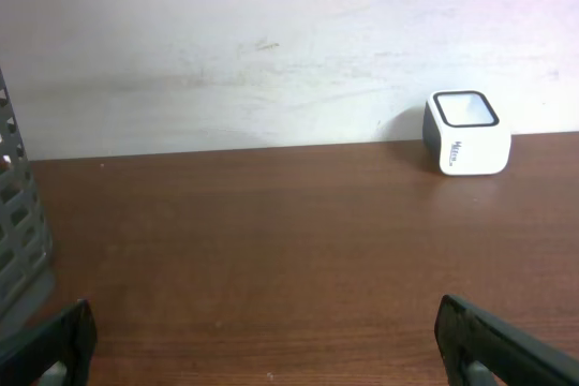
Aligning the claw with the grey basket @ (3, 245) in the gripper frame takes 212 mm left and 86 mm down.
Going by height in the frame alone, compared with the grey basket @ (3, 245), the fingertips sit lower.
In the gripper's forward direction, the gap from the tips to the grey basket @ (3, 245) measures 159 mm.
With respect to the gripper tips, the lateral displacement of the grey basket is 212 mm left.
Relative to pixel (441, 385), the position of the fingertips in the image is higher.
